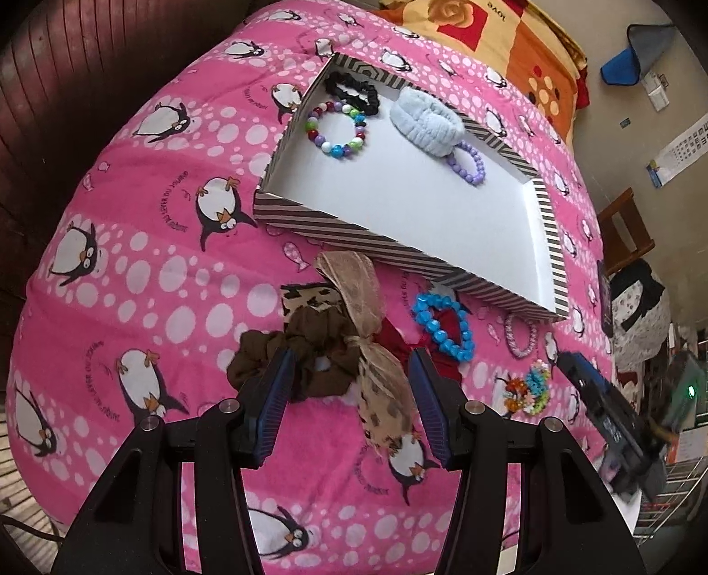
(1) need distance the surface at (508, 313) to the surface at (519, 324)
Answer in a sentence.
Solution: The actual distance between the surface at (508, 313) and the surface at (519, 324) is close to 0.021 m.
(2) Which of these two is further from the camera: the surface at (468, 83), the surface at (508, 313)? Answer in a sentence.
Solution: Ranking the surface at (468, 83) and the surface at (508, 313) by depth, the farther comes out as the surface at (468, 83).
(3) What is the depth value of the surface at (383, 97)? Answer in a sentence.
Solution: The surface at (383, 97) appears at a camera distance of 0.276 m.
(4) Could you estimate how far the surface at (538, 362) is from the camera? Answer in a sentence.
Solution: The surface at (538, 362) sits 0.253 m from the camera.
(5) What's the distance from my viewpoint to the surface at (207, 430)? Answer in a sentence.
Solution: Along the camera's viewing axis, the surface at (207, 430) is 0.063 m out.
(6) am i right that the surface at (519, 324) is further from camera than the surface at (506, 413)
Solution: yep
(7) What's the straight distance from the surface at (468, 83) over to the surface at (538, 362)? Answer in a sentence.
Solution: The distance from the surface at (468, 83) to the surface at (538, 362) is 0.450 m.
